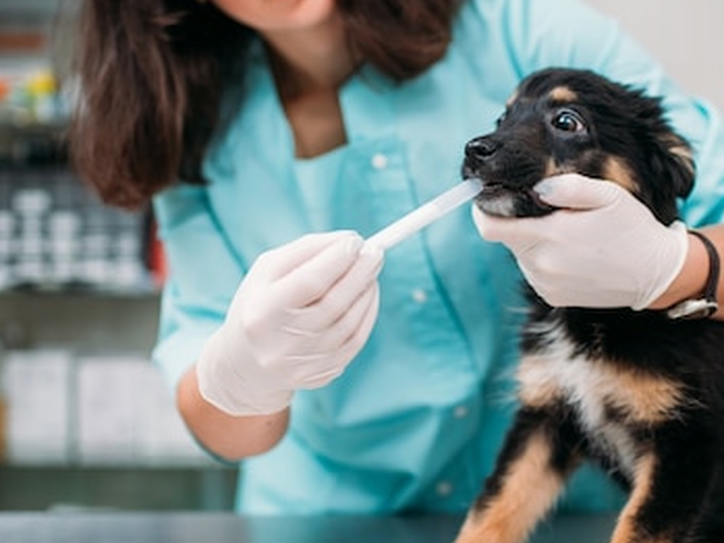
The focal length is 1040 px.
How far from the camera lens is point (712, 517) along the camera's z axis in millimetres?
1199

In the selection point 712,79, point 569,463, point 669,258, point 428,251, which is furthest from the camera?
point 712,79

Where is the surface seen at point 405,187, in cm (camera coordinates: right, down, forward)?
(6, -12, 145)

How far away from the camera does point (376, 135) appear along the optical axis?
4.80ft

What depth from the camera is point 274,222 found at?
5.10 feet

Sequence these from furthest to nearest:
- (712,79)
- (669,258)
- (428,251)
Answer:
(712,79)
(428,251)
(669,258)

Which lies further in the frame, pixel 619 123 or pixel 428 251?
pixel 428 251

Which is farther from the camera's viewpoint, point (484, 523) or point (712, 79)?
point (712, 79)

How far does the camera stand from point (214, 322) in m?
1.57

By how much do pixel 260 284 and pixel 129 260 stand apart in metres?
2.22

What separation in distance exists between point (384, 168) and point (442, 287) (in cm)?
18

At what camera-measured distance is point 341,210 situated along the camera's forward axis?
1509 millimetres

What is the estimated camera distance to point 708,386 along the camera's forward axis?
1.07 meters

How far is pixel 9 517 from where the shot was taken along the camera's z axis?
1.55 m

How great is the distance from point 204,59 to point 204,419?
21.2 inches

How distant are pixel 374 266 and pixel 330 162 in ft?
1.39

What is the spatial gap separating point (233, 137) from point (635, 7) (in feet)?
6.65

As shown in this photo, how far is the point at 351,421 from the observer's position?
1489 mm

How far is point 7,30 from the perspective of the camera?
11.5ft

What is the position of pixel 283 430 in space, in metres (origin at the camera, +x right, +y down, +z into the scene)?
(-0.10, 0.21, 1.41)

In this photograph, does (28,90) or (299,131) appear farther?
(28,90)

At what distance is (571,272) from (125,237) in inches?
96.1

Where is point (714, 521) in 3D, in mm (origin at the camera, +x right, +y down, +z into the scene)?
(419, 298, 1212)
